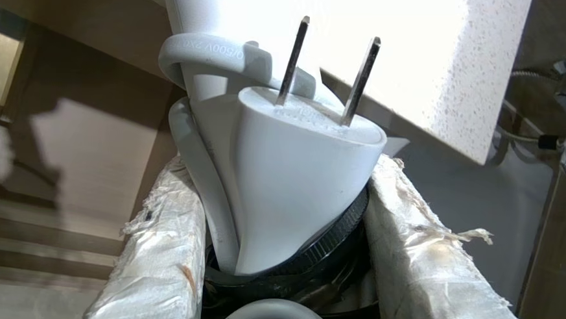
is point (x=437, y=91) nearer to camera compared to point (x=11, y=236)
Answer yes or no.
yes
Need depth of point (x=85, y=193) from the camera. Use a full sentence.
Point (x=85, y=193) sits 721 mm from the camera.
I want to know how far point (x=486, y=204) is from the camera. Use a full sentence.
The range from the camera to point (x=486, y=204) is 1061 mm.
